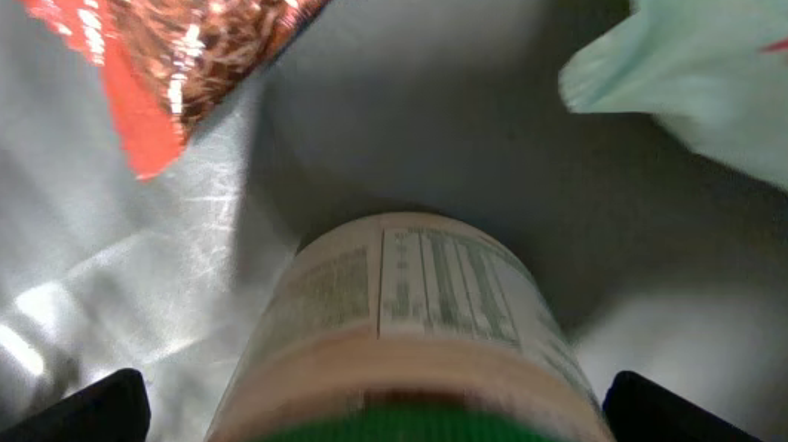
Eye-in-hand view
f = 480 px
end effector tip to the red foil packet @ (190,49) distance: 7 centimeters
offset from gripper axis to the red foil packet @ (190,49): 3 centimeters left, 6 centimeters up
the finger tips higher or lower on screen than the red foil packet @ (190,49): lower
